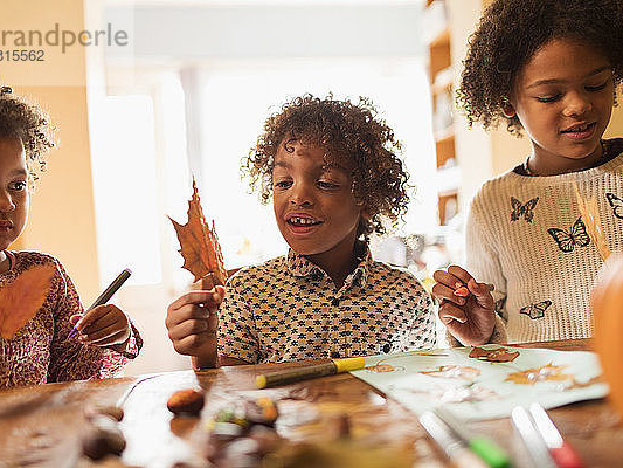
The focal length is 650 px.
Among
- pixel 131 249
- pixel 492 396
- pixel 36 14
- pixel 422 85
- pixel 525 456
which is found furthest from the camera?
pixel 422 85

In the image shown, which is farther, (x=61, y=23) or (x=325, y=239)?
(x=61, y=23)

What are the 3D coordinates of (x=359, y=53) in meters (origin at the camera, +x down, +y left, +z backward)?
(-1.49, -0.39, -5.34)

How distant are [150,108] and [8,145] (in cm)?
342

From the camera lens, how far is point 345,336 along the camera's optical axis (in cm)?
114

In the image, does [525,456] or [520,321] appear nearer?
[525,456]

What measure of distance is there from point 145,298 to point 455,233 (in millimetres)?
2206

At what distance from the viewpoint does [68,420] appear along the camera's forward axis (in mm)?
596

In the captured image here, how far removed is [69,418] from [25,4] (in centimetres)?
294

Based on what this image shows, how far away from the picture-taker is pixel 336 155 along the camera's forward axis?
1.22 m

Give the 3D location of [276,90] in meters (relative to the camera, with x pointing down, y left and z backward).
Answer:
(-1.15, 0.28, -5.19)

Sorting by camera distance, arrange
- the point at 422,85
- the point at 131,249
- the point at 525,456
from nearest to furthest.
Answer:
1. the point at 525,456
2. the point at 131,249
3. the point at 422,85

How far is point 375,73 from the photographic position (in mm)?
5393

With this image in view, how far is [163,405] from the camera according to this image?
64 centimetres

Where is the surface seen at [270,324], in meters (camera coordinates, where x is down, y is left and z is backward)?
(0.16, 0.07, -1.16)

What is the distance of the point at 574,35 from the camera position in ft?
3.76

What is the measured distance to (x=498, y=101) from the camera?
4.31 feet

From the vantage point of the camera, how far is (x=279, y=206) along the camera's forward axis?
1.19m

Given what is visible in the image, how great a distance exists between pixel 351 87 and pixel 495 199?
4.23m

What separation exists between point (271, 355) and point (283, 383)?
445 mm

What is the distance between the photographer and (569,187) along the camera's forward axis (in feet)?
3.99

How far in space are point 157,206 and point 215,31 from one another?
1538mm

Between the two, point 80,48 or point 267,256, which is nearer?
point 80,48
